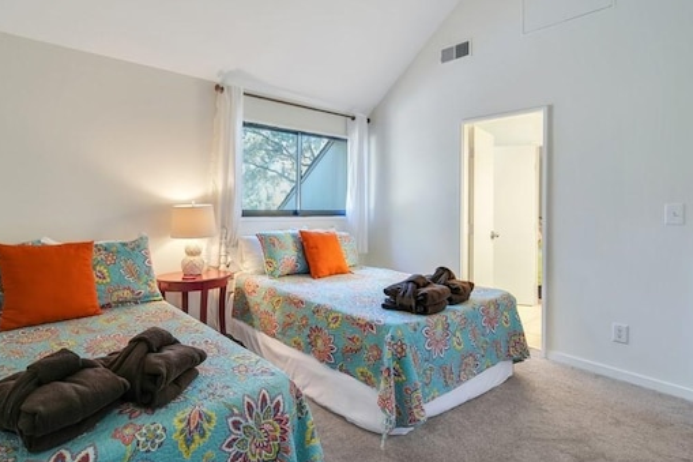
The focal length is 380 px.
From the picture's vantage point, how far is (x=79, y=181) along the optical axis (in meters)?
2.51

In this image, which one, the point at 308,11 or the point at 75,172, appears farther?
the point at 308,11

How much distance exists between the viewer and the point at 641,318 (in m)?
2.78

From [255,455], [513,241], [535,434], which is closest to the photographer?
[255,455]

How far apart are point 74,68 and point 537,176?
4684 millimetres

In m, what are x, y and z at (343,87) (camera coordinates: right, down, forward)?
(-0.04, -1.53, 3.95)

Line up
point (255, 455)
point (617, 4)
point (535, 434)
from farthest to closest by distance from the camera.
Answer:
1. point (617, 4)
2. point (535, 434)
3. point (255, 455)

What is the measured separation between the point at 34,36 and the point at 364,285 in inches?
111

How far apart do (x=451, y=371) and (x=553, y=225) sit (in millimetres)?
1618

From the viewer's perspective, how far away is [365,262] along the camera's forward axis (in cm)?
458

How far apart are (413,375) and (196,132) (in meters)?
2.54

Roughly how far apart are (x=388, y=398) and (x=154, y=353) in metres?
1.14

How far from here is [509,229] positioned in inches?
179

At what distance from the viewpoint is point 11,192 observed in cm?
224

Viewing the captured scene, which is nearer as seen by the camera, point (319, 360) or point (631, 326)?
point (319, 360)

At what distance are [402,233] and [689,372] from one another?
2360 mm

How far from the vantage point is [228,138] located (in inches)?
125

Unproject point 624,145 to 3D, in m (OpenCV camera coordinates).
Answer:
(1.91, -0.61, 2.79)

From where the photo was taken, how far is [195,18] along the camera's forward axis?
263 centimetres

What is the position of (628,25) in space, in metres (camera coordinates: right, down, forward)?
(1.92, -1.42, 2.72)

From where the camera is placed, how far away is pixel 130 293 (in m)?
2.15

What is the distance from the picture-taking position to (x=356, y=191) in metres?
4.30

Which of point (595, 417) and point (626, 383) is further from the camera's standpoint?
point (626, 383)
